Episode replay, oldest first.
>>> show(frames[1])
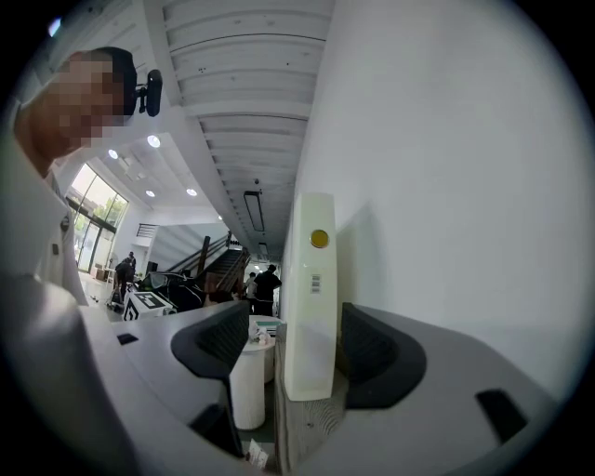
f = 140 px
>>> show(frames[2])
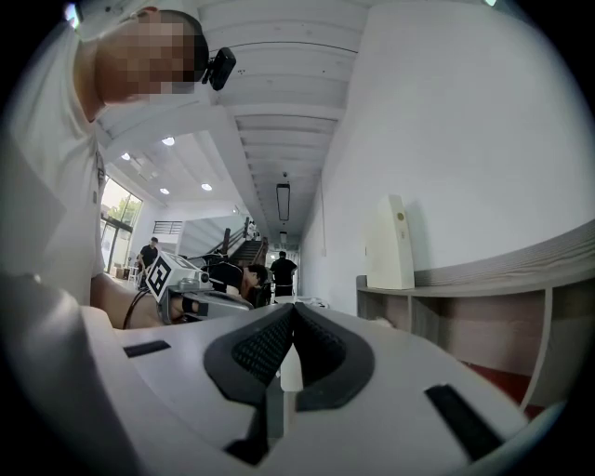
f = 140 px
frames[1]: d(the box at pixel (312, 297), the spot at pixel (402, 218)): 15.3 cm.
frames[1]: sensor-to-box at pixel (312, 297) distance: 17.6 cm.
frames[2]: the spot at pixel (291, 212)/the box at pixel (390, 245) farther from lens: The spot at pixel (291, 212).
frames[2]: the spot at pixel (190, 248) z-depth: 280.3 cm.
